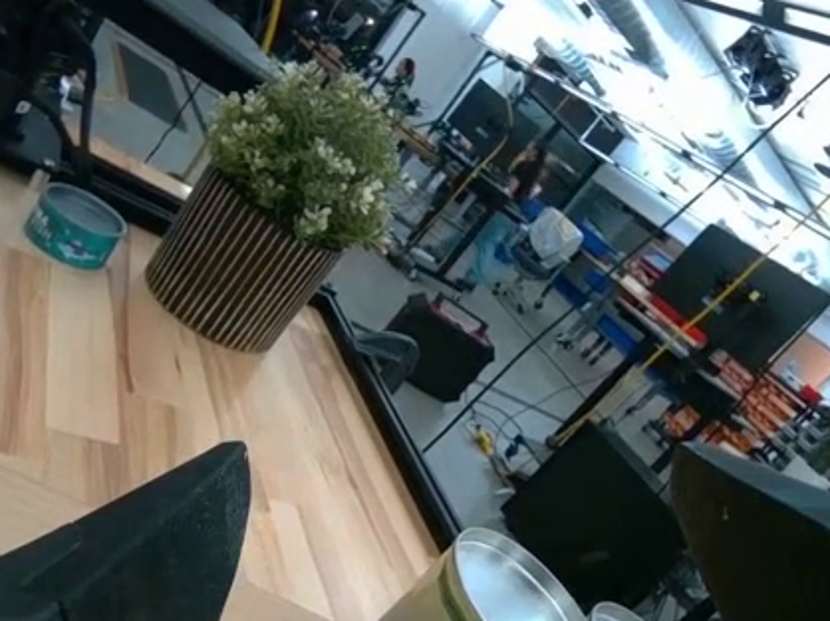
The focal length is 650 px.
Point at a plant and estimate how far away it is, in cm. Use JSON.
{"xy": [276, 203], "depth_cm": 47.9}
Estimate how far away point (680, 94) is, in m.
4.321
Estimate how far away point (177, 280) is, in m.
0.512
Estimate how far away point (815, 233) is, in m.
3.969
